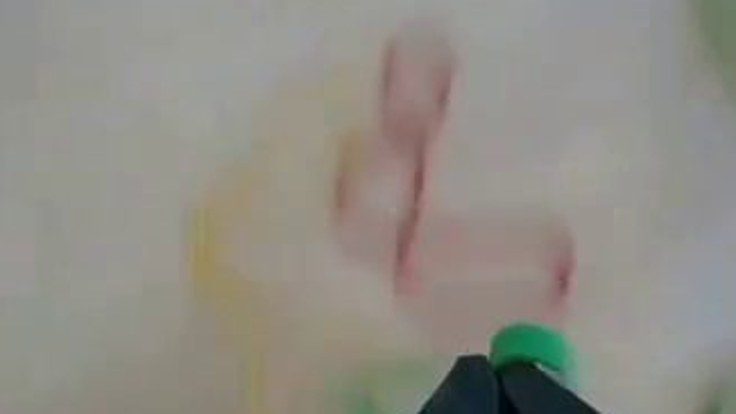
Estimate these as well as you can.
From this vantage point, how far off is the spot at pixel x=139, y=297 in mm? Use a full sentence.
The spot at pixel x=139, y=297 appears at a camera distance of 233 millimetres.
Is the spot at pixel x=123, y=188 in excess of 98 millimetres from the lens? Reply YES or NO.
YES
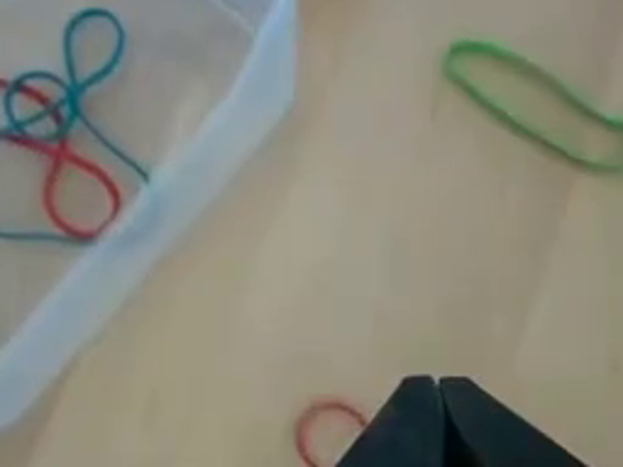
From this vantage point, how far off is the spot at pixel x=164, y=152 in mm? Use a full sentence.
The spot at pixel x=164, y=152 appears at a camera distance of 285 millimetres.
Is the spot at pixel x=519, y=169 in excess of 700 millimetres from the lens? Reply YES or NO.
NO
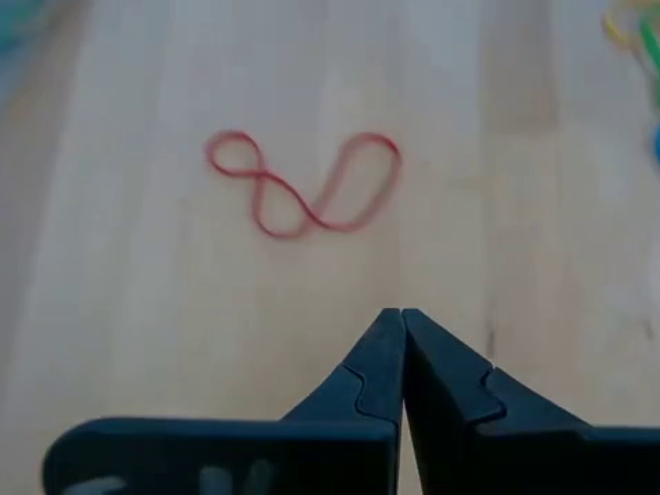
From this vantage point, how far off is the spot at pixel x=171, y=316 in mm? Use a full sentence.
The spot at pixel x=171, y=316 appears at a camera distance of 225 millimetres.
Is the spot at pixel x=46, y=197 in excess of 120 millimetres from the lens? Reply YES or NO.
YES
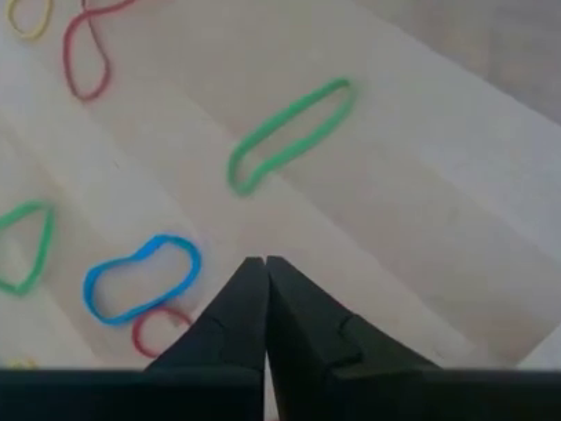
From this vantage point, how far off is the spot at pixel x=543, y=225 in mm? Use a full sentence.
The spot at pixel x=543, y=225 appears at a camera distance of 197 millimetres.
Is the spot at pixel x=215, y=95 in excess of 300 millimetres from the lens? Reply YES or NO.
NO
